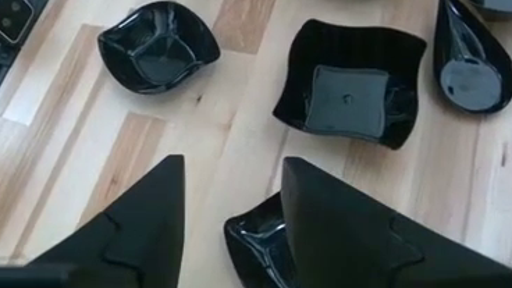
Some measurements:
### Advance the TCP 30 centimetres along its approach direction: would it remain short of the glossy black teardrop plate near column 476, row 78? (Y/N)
N

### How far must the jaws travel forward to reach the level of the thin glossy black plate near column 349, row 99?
21.1 centimetres

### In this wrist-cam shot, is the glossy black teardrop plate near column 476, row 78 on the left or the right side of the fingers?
Right

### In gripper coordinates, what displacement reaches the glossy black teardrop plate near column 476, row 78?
Right: 18.8 centimetres, then down: 4.2 centimetres, then forward: 20.0 centimetres

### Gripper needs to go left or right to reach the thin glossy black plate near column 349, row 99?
Right

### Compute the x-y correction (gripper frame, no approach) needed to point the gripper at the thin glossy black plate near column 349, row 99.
Right: 10.6 centimetres, then down: 6.2 centimetres

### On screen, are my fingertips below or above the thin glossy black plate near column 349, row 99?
Below

